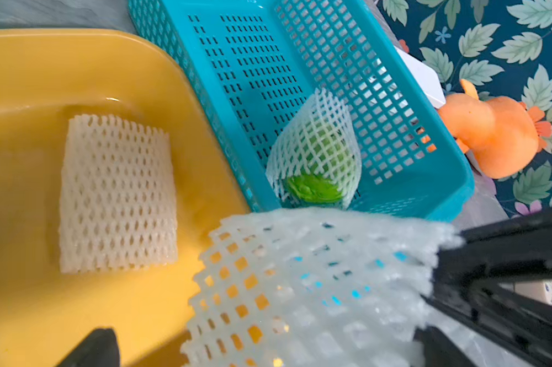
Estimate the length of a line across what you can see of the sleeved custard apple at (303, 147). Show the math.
Real size ≈ 7.6 cm
Endpoints: (272, 147), (358, 149)
Size in pixels = sqrt((358 - 272)^2 + (149 - 147)^2) = 86 px
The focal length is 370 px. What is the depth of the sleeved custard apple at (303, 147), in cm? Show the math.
Distance = focal length * real size / size in pixels = 370 * 7.6 / 86 = 32.7 cm
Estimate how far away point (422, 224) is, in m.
0.106
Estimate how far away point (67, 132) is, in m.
0.252
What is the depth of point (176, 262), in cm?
27.6
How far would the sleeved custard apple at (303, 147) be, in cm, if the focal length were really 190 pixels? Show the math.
Distance = focal length * real size / size in pixels = 190 * 7.6 / 86 = 16.8 cm
